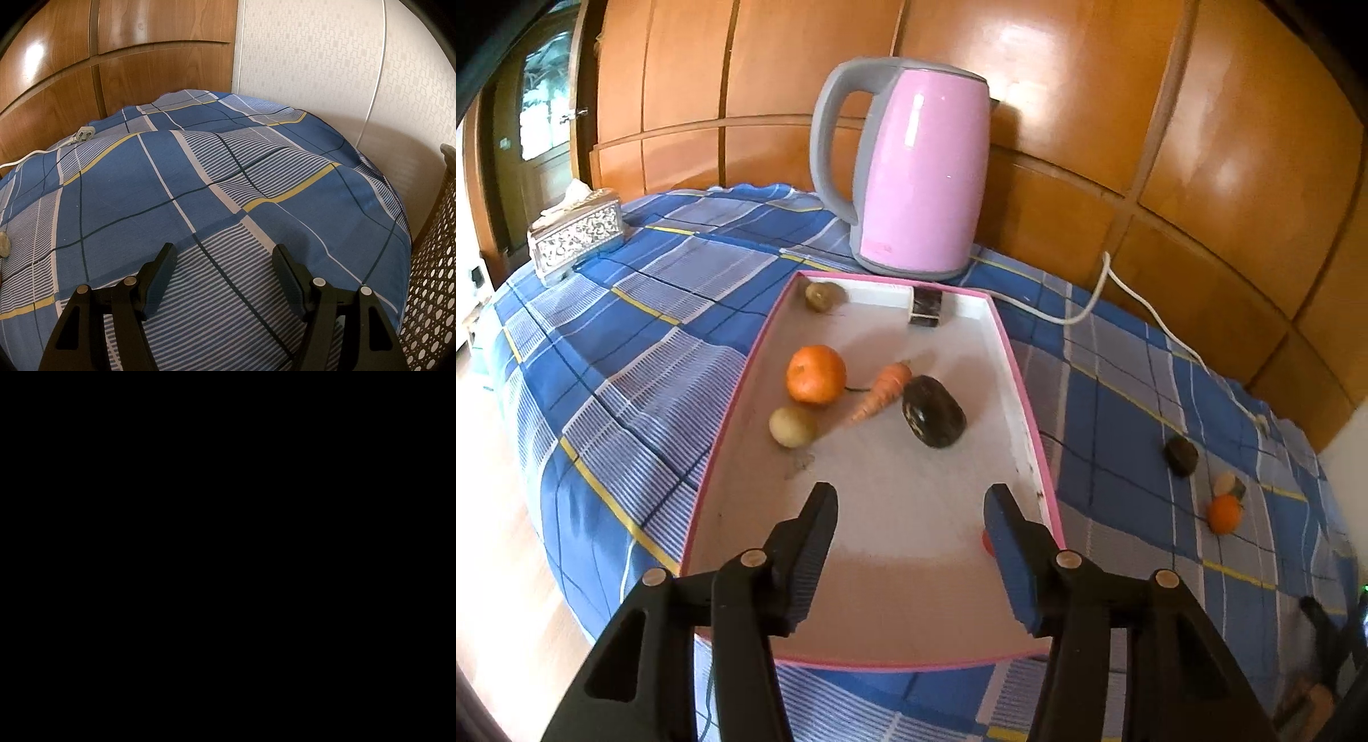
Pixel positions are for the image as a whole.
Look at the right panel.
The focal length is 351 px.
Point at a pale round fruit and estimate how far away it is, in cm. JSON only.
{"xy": [792, 426], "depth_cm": 19.6}
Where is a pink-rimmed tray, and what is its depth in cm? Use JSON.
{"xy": [988, 400], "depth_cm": 26.3}
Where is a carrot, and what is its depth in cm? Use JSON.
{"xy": [883, 390], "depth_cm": 23.5}
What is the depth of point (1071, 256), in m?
0.454
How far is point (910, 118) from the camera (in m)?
0.249
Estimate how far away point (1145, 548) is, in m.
0.200
